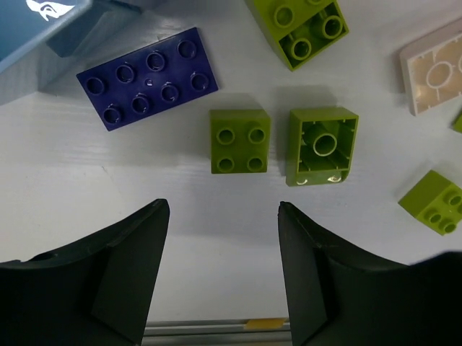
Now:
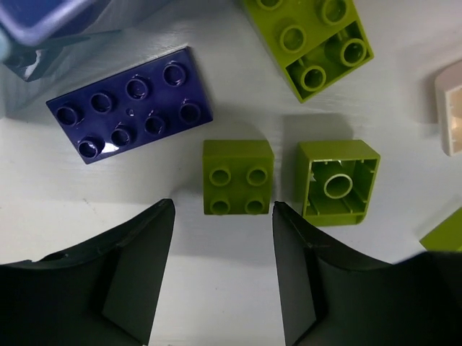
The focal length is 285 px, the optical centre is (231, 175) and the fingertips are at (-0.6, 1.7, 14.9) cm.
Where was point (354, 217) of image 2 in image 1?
[340, 172]
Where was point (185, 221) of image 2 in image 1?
[193, 185]
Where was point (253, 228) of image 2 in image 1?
[254, 190]
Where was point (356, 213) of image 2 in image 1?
[341, 168]
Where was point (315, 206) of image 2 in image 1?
[306, 163]
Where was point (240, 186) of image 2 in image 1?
[242, 144]
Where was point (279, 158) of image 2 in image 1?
[275, 122]
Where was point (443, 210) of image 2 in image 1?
[416, 172]
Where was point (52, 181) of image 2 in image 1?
[75, 148]
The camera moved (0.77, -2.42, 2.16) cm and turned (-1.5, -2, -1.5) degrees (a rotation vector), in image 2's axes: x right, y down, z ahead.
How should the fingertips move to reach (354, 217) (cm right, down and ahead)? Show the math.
Match in image 1: (340, 172)
Lens distortion: small
Corrected for the turn = (340, 172) rotated by (1.5, 2, 1.5) degrees = (352, 167)
Parallax in y = 167 - 217 = -50 px
Pixels from centre = 167 - 175 = -8 px
Depth = (focal length * move down - pixels from centre * move ahead) / parallax = (285 * (-2.42) - (-8) * 2.16) / (-50) = (-689.7 - (-17.28)) / (-50) = -672.42 / (-50) = 13.4 cm
Right of the camera = (x - centre x) * depth / focal length = (354 - 231) * 13.4 / 285 = 5.8 cm
Down from the camera = (y - centre y) * depth / focal length = (217 - 175) * 13.4 / 285 = 2.0 cm
Offset = (right, down, depth) - fingertips = (5.8, 2.0, 13.4) - (-0.6, 1.7, 14.9) = (6.4, 0.3, -1.5) cm
Between the fingers? no
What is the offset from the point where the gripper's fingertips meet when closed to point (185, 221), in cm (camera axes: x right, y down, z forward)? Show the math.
Match in image 1: (193, 185)
Lens distortion: small
Corrected for the turn = (193, 185) rotated by (1.5, 2, 1.5) degrees = (203, 177)
Parallax in y = 177 - 221 = -44 px
Pixels from centre = 177 - 175 = 2 px
Depth = (focal length * move down - pixels from centre * move ahead) / parallax = (285 * (-2.42) - 2 * 2.16) / (-44) = (-689.7 - 4.32) / (-44) = -694.02 / (-44) = 15.8 cm
Right of the camera = (x - centre x) * depth / focal length = (185 - 231) * 15.8 / 285 = -2.6 cm
Down from the camera = (y - centre y) * depth / focal length = (221 - 175) * 15.8 / 285 = 2.6 cm
Offset = (right, down, depth) - fingertips = (-2.6, 2.6, 15.8) - (-0.6, 1.7, 14.9) = (-2.0, 0.9, 0.9) cm
Between the fingers? maybe
